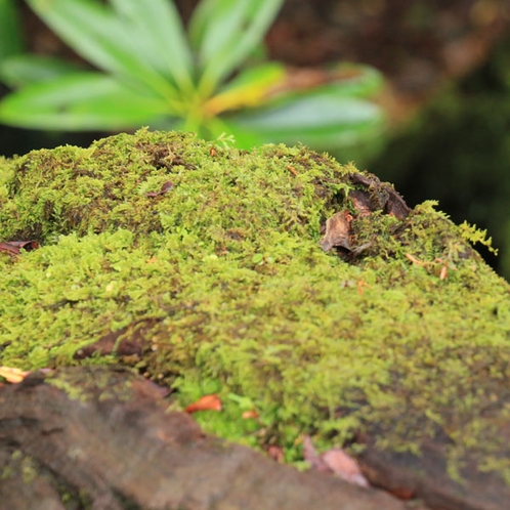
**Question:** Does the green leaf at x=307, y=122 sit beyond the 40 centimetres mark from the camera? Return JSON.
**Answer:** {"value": true}

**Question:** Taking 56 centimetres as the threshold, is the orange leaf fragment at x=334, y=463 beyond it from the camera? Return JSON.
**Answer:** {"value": false}

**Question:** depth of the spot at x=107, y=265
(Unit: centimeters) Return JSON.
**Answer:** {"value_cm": 45.8}

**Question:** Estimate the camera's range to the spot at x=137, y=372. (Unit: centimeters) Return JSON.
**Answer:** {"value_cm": 40.5}

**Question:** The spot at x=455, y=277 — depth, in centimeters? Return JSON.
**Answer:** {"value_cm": 45.1}

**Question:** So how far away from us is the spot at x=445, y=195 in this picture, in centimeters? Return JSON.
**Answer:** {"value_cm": 90.2}

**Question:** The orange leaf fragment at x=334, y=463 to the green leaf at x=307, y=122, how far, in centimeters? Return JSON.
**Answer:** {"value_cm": 36.5}

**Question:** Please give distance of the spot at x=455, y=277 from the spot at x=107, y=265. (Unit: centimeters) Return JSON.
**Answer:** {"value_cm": 15.5}

